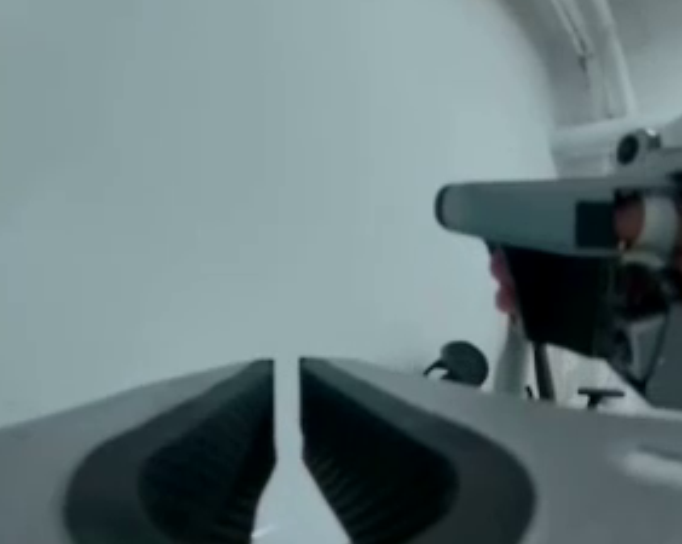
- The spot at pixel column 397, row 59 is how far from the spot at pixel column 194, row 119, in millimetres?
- Best guess: 734 millimetres.
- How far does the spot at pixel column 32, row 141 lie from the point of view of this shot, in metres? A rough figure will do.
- Depth: 0.36 metres.
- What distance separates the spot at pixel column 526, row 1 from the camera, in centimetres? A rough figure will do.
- About 216 centimetres from the camera.
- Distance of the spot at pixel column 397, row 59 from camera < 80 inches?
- Yes.
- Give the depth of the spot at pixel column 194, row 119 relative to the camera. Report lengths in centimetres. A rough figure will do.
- It's roughly 55 centimetres from the lens.
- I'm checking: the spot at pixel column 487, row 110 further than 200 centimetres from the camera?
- No.
